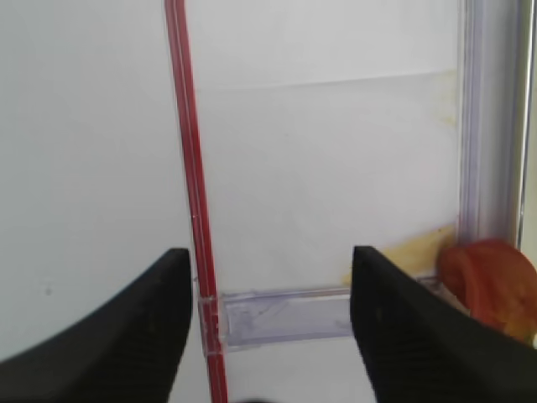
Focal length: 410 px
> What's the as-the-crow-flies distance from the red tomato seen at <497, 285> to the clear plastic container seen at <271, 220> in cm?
13.0 centimeters
